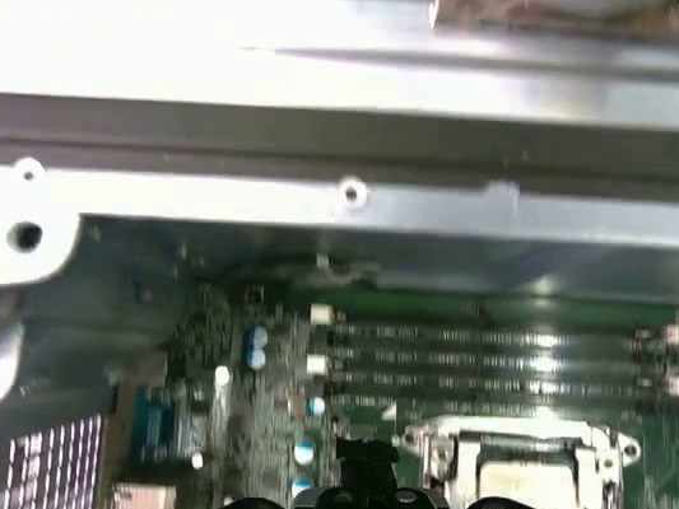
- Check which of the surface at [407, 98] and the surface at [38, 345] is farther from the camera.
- The surface at [407, 98].
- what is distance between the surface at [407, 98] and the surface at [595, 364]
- 16.0cm.
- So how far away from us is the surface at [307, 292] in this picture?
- 22.7cm.
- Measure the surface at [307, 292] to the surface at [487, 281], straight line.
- 7.8cm.
